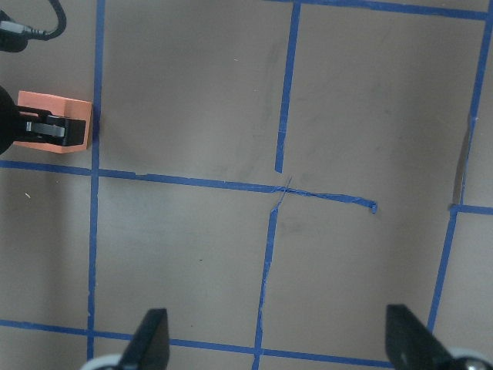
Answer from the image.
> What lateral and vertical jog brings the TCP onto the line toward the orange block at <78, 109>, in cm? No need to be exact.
left by 22 cm / up by 12 cm
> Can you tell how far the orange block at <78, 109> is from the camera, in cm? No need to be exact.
about 43 cm
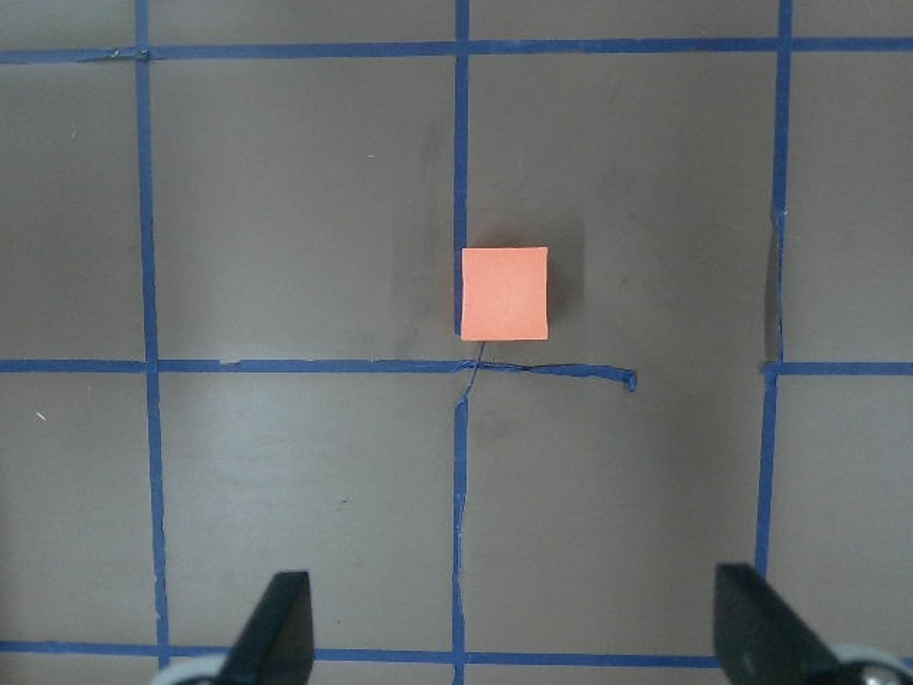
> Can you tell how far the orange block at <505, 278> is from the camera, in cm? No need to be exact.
about 45 cm
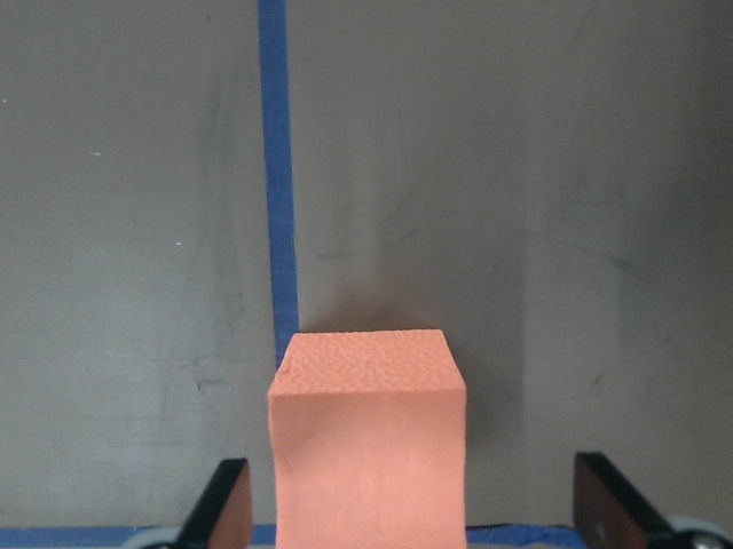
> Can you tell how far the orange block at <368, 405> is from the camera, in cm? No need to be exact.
about 16 cm
